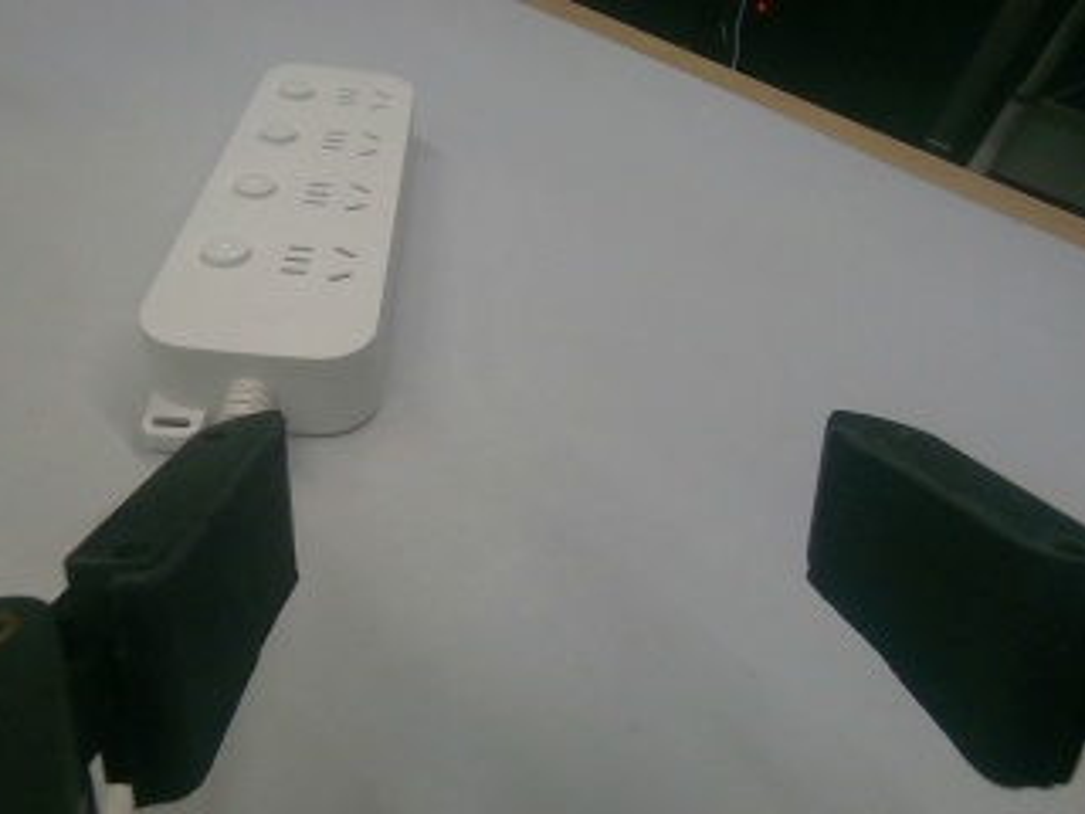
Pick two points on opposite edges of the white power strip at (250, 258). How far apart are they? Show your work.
Real span ≈ 6.7 cm
Opposite edges: (174, 250), (387, 273)
Apparent span = √((387 − 174)² + (273 − 250)²) = 214 px
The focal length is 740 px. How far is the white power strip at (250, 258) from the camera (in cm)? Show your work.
Depth = focal length × real span ÷ apparent span = 740 × 6.7 ÷ 214 = 23.2 cm
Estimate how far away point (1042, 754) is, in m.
0.069
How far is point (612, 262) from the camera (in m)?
0.313
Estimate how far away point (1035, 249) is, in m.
0.372
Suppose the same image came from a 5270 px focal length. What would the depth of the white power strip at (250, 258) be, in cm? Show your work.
Depth = focal length × real span ÷ apparent span = 5270 × 6.7 ÷ 214 = 165.0 cm
